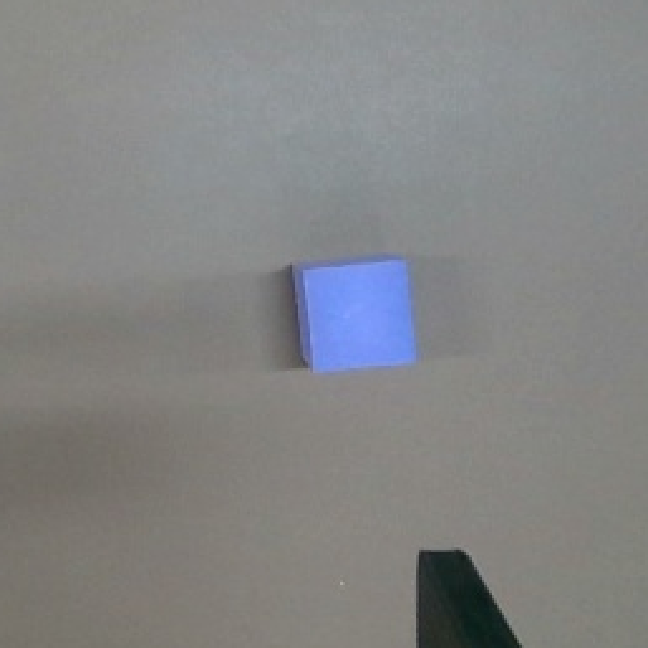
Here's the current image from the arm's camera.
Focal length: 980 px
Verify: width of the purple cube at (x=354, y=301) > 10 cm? no
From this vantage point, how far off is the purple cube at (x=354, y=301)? 21.9 in
